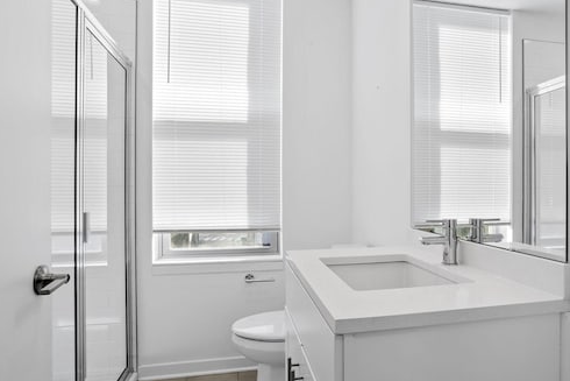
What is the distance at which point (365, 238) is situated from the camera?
2264 mm

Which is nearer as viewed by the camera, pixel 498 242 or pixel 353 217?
pixel 498 242

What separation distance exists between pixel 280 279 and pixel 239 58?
1428 mm

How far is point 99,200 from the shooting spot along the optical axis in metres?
1.84

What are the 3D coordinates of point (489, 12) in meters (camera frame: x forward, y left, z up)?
(1.16, -0.64, 0.55)

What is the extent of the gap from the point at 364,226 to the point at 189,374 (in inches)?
54.5

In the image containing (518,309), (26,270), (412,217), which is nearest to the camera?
(518,309)

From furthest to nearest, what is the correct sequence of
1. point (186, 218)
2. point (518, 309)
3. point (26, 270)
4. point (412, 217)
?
point (186, 218), point (412, 217), point (26, 270), point (518, 309)

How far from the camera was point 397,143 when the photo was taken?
5.88ft

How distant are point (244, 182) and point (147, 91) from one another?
2.58 ft

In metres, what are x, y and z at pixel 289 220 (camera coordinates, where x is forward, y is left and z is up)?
(2.50, -0.03, -0.20)

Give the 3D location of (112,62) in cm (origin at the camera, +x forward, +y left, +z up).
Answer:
(207, 87, 65)

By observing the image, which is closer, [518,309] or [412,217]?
[518,309]

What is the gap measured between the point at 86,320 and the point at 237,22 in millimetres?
1892

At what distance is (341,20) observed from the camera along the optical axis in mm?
2574

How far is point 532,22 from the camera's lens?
3.16ft

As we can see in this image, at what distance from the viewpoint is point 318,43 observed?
2.56m

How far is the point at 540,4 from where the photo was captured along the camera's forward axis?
3.05 ft

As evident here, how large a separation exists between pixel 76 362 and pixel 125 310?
27.3 inches

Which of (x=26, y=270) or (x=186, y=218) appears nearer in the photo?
(x=26, y=270)

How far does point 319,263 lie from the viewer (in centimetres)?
122

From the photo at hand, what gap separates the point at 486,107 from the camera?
1172mm

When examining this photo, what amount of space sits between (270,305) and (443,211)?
1428mm
